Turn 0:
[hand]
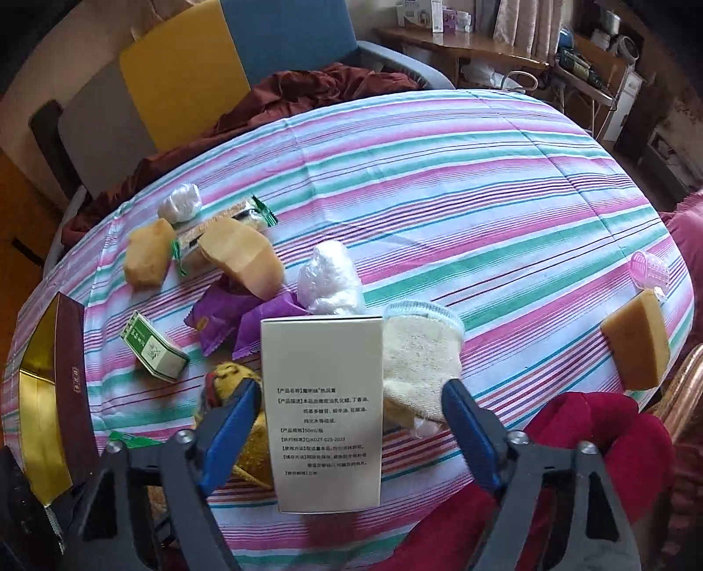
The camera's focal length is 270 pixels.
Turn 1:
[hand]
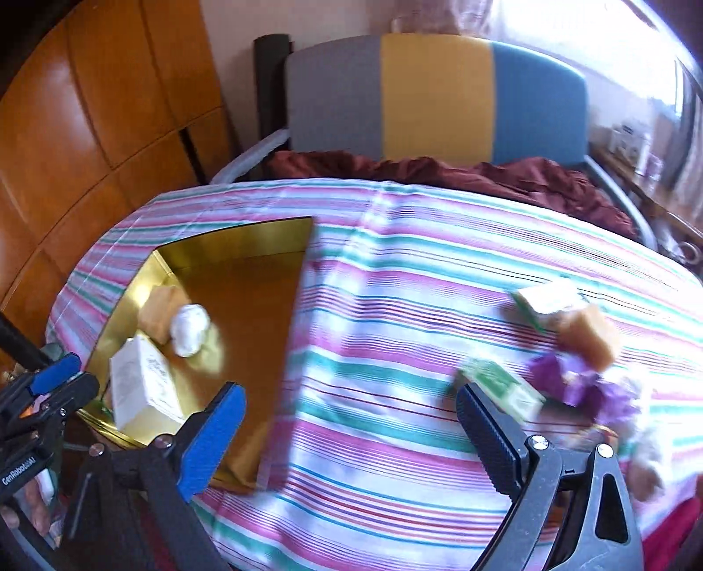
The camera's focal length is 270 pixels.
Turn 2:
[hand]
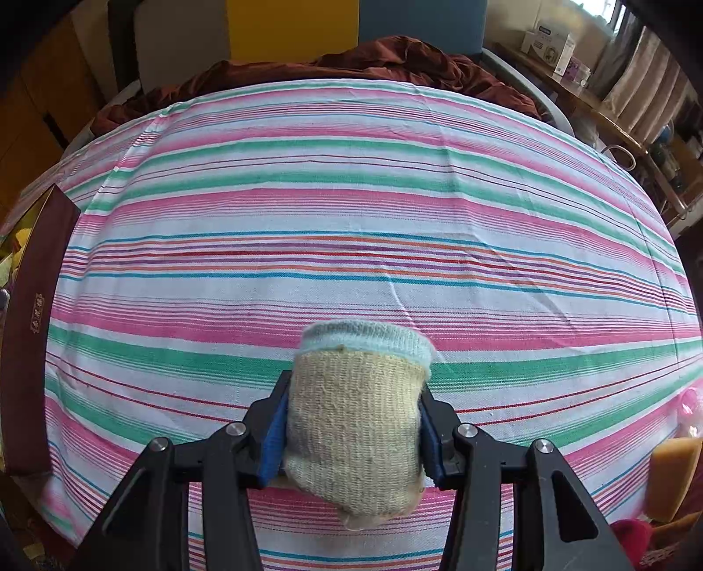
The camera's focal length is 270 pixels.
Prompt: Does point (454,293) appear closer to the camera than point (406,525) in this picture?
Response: no

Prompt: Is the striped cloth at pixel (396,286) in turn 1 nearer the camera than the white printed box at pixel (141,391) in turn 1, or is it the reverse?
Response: white printed box

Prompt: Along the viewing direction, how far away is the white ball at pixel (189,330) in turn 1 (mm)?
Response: 248

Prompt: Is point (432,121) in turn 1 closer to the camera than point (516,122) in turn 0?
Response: no

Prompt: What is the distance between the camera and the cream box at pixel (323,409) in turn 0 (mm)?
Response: 102

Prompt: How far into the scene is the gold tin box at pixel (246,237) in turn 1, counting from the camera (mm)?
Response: 323

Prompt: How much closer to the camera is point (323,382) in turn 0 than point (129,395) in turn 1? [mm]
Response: 65

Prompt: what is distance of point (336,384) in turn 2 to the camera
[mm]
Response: 89

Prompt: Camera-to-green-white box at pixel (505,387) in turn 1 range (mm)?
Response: 173

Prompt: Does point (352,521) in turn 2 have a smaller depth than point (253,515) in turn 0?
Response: yes

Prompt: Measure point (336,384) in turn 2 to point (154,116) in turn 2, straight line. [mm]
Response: 436

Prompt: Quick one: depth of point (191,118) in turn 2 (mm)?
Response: 219

